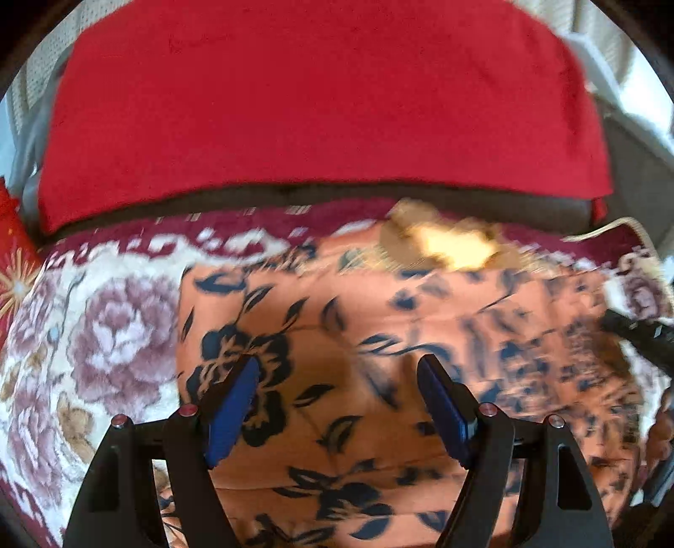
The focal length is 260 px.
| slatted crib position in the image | Slatted crib not visible. |
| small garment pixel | (346, 337) |
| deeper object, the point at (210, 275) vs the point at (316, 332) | point at (210, 275) |
